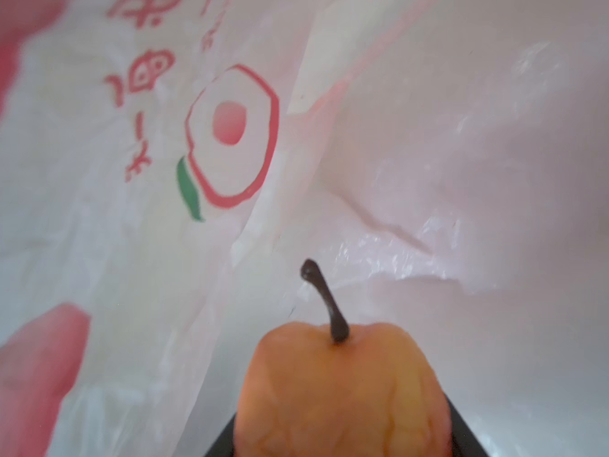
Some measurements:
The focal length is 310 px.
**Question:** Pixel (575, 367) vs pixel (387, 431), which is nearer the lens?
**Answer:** Pixel (387, 431)

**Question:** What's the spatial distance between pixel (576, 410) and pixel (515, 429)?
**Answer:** 30 mm

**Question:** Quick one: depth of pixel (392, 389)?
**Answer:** 63 mm

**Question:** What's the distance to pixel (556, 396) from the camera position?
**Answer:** 134 mm

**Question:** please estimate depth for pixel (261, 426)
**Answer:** 65 mm

